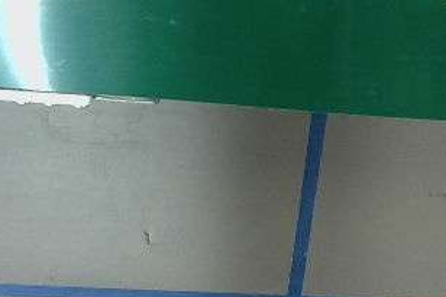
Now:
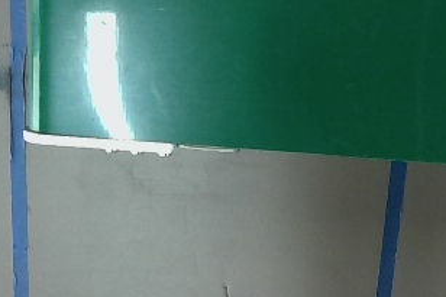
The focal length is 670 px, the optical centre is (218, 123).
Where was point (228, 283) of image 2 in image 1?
[149, 229]
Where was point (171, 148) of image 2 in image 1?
[88, 100]
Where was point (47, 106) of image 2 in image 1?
out of view
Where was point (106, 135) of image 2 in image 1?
[18, 86]
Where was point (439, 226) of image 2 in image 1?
[357, 170]
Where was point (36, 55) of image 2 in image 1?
out of view
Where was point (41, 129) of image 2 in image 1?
out of view
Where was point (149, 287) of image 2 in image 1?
[69, 235]
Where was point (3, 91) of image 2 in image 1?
out of view
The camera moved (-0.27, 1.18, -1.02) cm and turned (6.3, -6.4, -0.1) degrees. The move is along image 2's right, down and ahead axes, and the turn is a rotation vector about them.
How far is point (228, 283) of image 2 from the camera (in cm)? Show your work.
In image 1: (149, 229)
Lens distortion: small
Corrected for the turn = (149, 229) rotated by (-6.3, 6.4, 0.1) degrees = (223, 305)
Disparity in y = 305 - 283 = 22 px
Pixels from centre = 305 - 123 = 182 px
Depth = (focal length * move down - pixels from centre * move ahead) / disparity = (670 * 1.18 - 182 * (-1.02)) / 22 = (790.6 - (-185.64)) / 22 = 976.24 / 22 = 44.4 cm
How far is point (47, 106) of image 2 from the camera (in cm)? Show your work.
In image 1: out of view, so can't triangulate
Depth: about 34.7 cm
